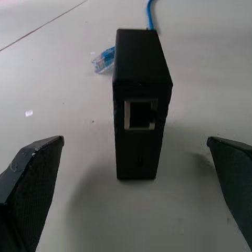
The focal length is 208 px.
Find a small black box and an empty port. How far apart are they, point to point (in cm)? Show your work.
Small black box: at (139, 68), depth ≈ 7.6 cm
Empty port: at (139, 114), depth ≈ 7.8 cm
Gap in the image plane ≈ 1.7 cm
Depth gap = 7.8 − 7.6 = 0.2 cm
Total distance = √(gap in the image plane² + depth gap²) = √(1.7² + 0.2²) = 1.7 cm
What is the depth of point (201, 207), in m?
0.087
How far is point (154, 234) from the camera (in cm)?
8.4
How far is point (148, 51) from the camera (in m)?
0.085
